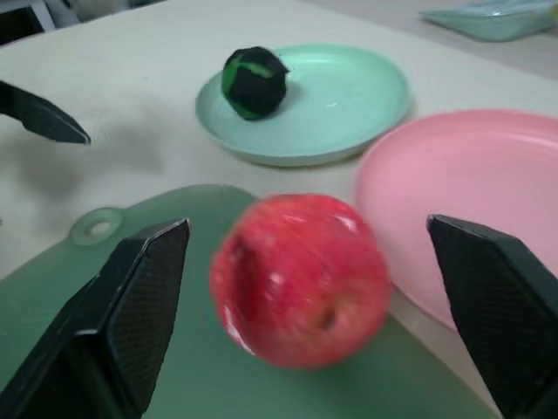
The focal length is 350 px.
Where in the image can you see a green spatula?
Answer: No green spatula in view, so I can't say.
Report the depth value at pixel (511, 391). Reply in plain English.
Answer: 67mm or so.
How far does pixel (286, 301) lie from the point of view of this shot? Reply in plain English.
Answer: 103mm, roughly.
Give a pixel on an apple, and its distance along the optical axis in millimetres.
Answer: (301, 279), 105mm
